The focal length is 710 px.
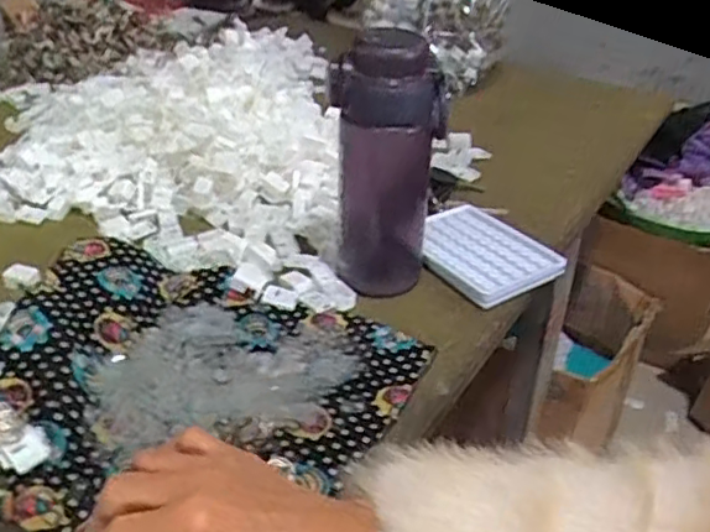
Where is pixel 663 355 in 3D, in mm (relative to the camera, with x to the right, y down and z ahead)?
(611, 177, 1410)

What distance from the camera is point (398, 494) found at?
348 mm

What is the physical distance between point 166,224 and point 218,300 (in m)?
0.142

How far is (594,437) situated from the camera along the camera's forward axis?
1.125m

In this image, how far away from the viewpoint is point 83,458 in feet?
1.442

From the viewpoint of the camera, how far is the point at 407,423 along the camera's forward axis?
47.0 cm

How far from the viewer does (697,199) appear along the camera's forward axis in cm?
135.0

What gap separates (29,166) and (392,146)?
1.366ft

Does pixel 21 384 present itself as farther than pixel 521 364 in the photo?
No

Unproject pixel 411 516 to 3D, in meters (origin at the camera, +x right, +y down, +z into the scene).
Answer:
(0.026, 0.118, 0.335)

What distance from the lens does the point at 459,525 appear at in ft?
1.081

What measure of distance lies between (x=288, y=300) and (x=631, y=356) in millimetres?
724

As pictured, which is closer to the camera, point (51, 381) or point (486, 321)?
point (51, 381)

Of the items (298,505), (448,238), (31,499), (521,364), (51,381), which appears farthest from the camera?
(521,364)

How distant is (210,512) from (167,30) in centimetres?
90.3

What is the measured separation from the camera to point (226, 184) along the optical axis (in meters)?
0.709

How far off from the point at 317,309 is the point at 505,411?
578 mm

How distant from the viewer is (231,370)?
509 millimetres

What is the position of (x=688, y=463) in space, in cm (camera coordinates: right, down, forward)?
(17.3, 10.3, 37.1)

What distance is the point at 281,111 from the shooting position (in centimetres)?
76.8

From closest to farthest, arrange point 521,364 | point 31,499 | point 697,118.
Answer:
point 31,499 → point 521,364 → point 697,118

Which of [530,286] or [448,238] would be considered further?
[448,238]

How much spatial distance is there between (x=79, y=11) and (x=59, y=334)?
0.669m
